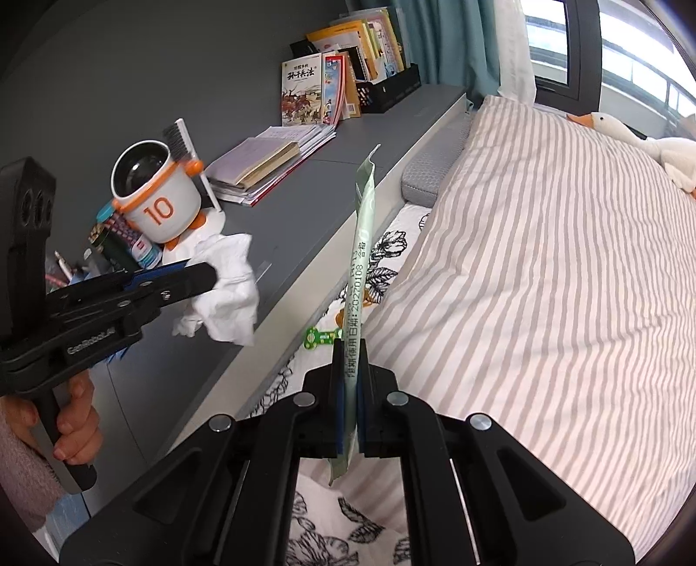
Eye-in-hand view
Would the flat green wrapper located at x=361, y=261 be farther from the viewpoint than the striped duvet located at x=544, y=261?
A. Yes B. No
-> B.
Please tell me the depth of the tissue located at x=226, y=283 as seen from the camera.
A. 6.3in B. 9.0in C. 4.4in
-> A.
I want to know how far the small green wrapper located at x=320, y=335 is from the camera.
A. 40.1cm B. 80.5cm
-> A.
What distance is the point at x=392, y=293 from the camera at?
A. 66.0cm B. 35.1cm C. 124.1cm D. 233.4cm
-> B.
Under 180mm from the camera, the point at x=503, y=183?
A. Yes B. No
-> B.
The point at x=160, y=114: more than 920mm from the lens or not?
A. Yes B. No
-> B.
